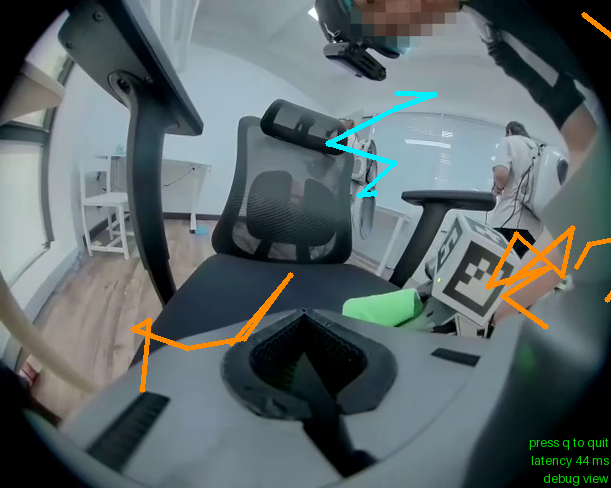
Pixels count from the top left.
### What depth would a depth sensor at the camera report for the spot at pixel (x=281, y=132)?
475 mm.

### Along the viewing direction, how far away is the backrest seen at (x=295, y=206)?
475 mm.

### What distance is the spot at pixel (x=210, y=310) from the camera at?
155 mm.

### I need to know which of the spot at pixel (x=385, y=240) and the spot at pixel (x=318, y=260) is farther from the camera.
The spot at pixel (x=385, y=240).

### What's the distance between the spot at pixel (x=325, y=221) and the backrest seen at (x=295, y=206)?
120 mm.

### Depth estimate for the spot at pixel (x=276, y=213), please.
448 mm.

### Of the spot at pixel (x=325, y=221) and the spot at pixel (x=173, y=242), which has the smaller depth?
The spot at pixel (x=325, y=221).

